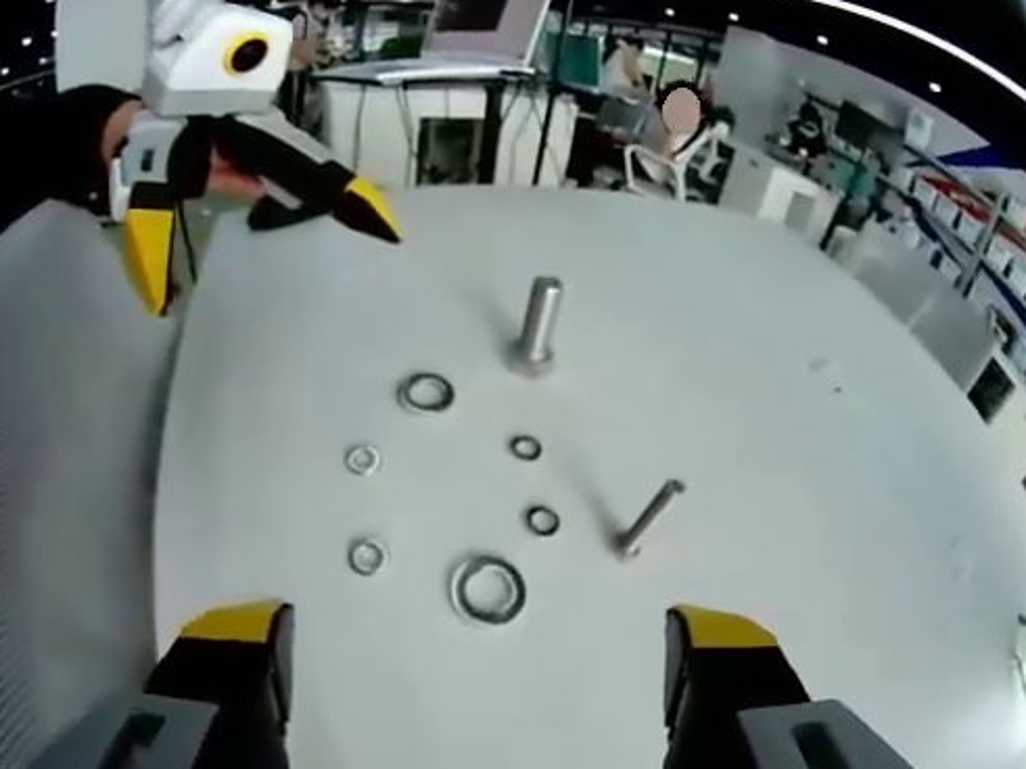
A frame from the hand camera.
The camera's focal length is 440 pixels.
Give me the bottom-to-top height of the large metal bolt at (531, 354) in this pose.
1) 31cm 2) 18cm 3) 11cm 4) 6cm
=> 4
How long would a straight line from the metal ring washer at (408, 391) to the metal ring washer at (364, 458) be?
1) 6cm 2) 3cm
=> 1
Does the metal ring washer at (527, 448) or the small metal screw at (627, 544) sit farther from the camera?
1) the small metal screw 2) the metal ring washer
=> 2
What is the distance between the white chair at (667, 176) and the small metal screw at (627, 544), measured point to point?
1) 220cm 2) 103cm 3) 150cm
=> 1
